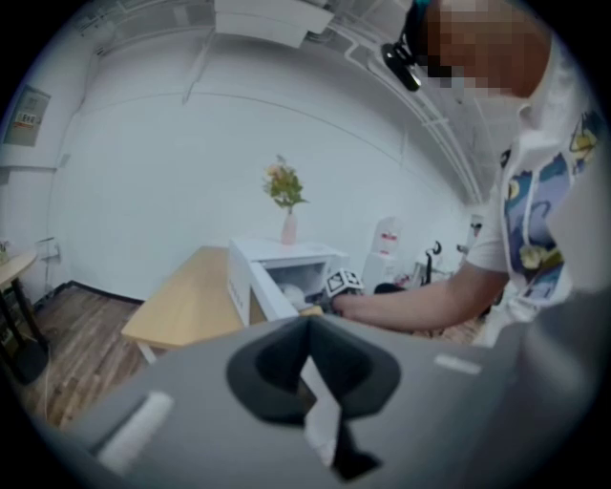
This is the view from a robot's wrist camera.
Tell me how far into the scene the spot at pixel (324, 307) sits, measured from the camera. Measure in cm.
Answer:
39.5 cm
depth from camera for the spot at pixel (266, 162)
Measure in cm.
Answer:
111.2 cm
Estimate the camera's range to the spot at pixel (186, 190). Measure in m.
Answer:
0.918 m
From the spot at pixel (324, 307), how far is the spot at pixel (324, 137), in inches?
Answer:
60.0 in
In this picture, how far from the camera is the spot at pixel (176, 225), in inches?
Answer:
36.9 in
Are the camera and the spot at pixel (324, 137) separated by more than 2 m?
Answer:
no
